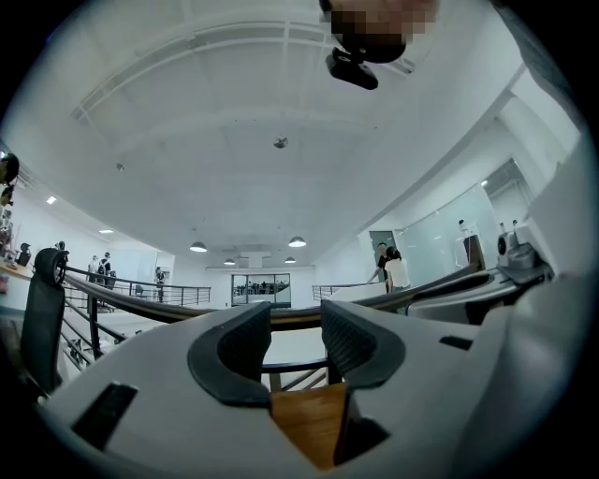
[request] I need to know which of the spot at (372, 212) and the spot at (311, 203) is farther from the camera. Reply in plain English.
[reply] The spot at (311, 203) is further away.
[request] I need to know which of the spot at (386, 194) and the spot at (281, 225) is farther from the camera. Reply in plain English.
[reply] The spot at (281, 225) is further away.
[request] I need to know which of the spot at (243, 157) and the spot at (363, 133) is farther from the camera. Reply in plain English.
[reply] The spot at (243, 157) is further away.
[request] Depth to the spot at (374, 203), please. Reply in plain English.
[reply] Its depth is about 2.16 m.
